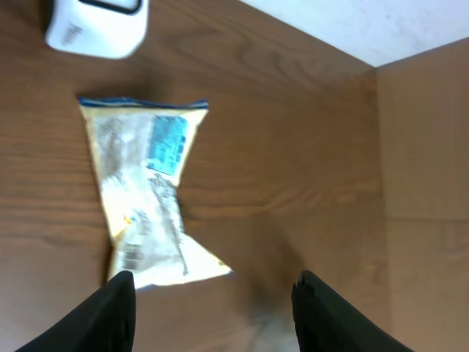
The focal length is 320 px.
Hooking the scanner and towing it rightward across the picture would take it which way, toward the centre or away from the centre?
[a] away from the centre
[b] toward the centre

b

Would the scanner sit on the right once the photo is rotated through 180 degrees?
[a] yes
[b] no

a

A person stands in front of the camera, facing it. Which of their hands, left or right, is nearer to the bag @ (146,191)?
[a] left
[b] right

b

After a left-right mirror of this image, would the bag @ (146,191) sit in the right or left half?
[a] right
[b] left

a

